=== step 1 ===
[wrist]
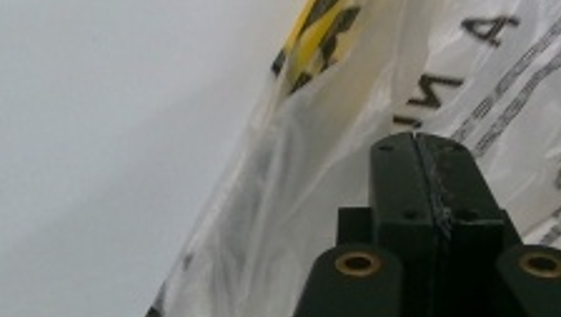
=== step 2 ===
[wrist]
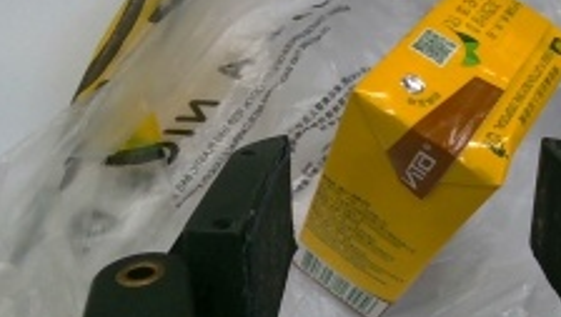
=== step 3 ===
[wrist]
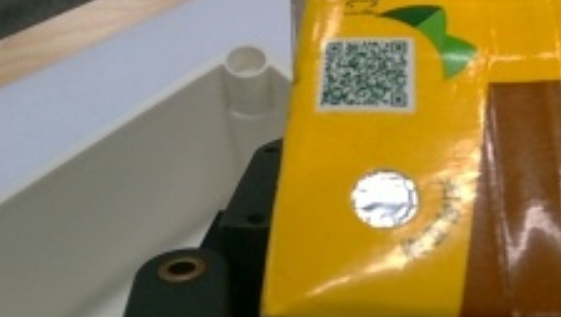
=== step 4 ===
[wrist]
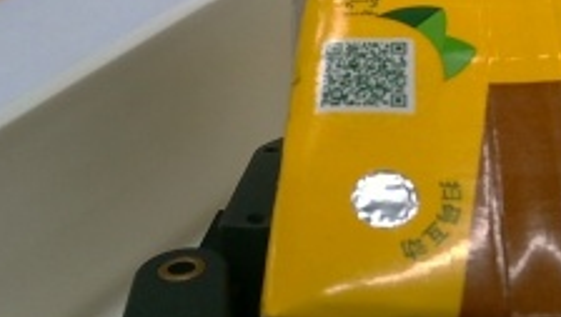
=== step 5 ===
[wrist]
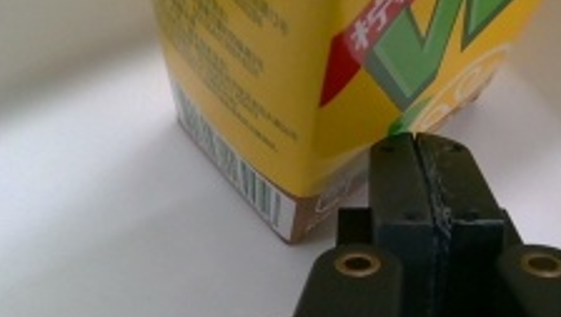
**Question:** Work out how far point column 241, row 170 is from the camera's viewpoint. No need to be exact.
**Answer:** 101 millimeters

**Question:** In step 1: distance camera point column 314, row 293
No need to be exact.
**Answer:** 68 millimeters

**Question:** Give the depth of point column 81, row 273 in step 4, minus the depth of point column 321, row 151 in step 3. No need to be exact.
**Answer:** 95 millimeters

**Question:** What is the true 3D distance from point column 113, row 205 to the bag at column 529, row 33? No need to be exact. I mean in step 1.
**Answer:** 125 millimeters

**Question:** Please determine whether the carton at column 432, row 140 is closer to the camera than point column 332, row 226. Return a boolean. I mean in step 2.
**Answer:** true

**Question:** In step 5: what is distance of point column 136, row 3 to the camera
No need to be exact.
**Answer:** 128 millimeters

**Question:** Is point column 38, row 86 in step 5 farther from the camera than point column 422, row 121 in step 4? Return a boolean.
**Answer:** true

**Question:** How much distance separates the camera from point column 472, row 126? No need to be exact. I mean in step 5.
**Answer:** 135 millimeters

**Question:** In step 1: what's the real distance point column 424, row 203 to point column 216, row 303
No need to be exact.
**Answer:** 52 millimeters

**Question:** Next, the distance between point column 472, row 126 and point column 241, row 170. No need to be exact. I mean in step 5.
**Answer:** 67 millimeters

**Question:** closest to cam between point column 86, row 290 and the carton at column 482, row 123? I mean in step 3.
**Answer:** the carton at column 482, row 123

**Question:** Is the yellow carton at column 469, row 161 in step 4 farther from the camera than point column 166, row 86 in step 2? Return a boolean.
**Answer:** false

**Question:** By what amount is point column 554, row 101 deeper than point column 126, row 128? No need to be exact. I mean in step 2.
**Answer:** 46 millimeters

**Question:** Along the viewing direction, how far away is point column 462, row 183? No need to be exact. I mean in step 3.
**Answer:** 63 millimeters

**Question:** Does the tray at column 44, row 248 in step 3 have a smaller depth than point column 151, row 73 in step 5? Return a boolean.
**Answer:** false

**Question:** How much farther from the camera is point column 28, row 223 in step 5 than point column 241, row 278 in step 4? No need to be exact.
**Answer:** 39 millimeters

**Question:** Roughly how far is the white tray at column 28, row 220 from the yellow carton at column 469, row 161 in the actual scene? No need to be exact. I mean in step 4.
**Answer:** 111 millimeters

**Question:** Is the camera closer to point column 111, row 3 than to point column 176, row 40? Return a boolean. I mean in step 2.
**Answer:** false

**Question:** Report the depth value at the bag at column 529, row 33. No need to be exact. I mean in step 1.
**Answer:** 153 millimeters

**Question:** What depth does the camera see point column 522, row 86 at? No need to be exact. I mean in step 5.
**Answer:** 139 millimeters

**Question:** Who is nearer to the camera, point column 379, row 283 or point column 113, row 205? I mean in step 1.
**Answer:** point column 379, row 283

